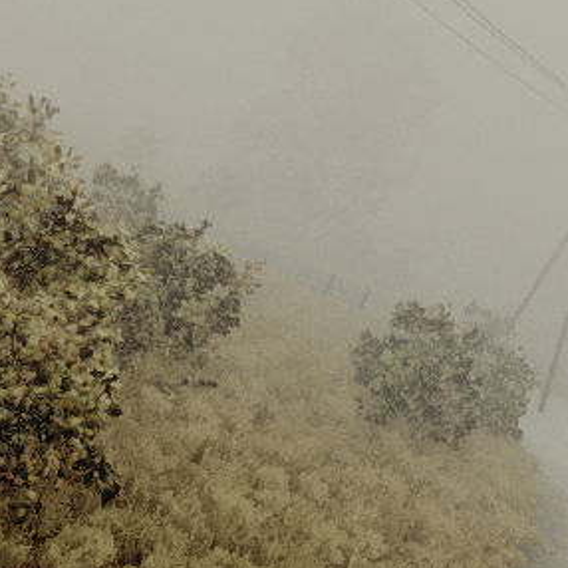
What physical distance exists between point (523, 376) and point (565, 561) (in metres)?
6.74

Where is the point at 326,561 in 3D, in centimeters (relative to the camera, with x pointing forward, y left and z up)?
(721, -51, -326)

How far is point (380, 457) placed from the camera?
11.5 meters

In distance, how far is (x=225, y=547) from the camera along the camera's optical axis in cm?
677

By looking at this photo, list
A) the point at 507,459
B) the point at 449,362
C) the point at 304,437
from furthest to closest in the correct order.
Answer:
the point at 507,459, the point at 449,362, the point at 304,437

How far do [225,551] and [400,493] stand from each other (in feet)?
11.0

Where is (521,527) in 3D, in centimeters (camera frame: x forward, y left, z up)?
(1034, -399, -409)

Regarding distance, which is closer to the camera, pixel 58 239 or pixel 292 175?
pixel 58 239

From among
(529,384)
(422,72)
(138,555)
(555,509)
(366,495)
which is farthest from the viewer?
(422,72)

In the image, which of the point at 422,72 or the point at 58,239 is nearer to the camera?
the point at 58,239

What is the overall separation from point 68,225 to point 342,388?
28.8 feet

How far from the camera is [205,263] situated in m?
10.2

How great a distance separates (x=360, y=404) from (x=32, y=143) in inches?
341

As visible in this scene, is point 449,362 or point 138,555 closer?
point 138,555

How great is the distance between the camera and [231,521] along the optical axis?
22.4ft
